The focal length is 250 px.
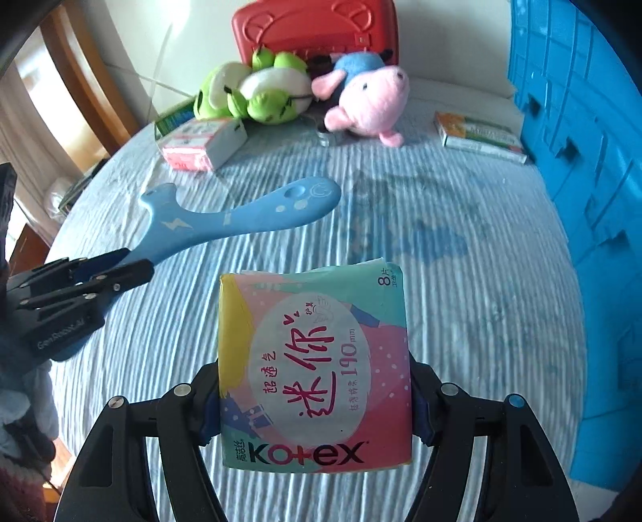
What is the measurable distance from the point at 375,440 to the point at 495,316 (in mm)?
155

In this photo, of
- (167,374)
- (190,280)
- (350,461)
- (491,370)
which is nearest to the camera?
(350,461)

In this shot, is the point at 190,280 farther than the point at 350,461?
Yes

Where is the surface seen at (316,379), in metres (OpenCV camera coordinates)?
(0.000, 0.038, 0.083)

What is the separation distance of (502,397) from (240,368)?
0.614ft

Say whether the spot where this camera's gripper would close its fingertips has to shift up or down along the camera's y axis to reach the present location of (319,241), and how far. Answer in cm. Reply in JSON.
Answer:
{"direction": "up", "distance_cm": 6.6}

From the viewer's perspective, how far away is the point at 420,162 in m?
0.253

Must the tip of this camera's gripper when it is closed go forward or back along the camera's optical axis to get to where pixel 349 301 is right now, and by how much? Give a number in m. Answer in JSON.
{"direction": "back", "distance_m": 0.037}

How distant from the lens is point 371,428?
2.99 inches

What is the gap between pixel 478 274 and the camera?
18.1 centimetres

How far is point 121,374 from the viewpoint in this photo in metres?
0.189

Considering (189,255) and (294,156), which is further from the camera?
(294,156)

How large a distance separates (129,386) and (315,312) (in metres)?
0.238

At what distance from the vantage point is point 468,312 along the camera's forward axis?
0.553 feet

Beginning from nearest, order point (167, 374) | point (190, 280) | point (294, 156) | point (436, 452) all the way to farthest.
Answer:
point (436, 452) → point (167, 374) → point (190, 280) → point (294, 156)

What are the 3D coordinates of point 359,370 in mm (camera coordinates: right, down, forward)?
(16, 35, 84)

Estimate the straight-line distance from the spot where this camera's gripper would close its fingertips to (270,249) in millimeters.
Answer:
123

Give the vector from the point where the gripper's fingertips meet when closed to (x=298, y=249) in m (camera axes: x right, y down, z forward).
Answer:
(-0.017, -0.059, 0.093)

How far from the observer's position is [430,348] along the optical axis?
16.3 centimetres

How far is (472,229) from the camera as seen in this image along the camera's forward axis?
0.202 meters

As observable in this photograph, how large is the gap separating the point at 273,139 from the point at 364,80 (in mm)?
158

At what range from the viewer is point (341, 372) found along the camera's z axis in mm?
84

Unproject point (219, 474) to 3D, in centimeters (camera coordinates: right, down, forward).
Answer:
(-7.8, 16.1, 13.8)

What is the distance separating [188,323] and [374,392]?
187 millimetres

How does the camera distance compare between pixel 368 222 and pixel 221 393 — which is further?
pixel 368 222

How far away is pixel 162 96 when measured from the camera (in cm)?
53.6

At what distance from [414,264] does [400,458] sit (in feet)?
0.513
